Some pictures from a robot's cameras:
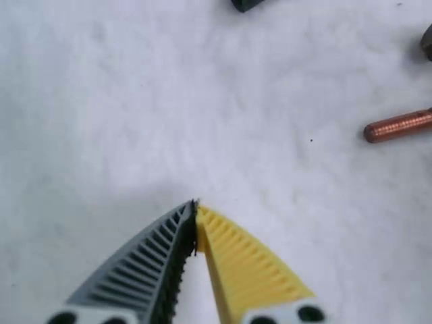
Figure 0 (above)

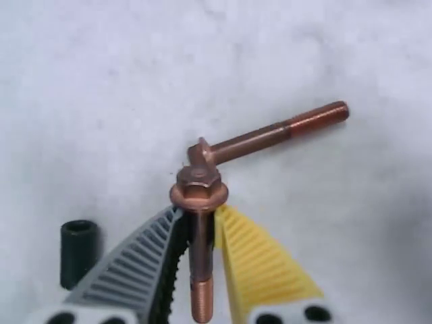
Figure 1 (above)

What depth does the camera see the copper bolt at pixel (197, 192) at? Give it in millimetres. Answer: 107mm
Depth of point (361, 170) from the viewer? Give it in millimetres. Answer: 147mm
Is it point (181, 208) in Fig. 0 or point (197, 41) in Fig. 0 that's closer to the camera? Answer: Point (181, 208) in Fig. 0
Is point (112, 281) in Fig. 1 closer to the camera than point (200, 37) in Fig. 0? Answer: Yes
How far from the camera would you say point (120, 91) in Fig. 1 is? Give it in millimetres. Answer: 155mm
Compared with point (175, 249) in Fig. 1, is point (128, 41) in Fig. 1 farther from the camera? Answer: Yes
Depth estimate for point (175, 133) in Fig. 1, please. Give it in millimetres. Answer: 156mm
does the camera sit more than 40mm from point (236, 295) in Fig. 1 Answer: Yes
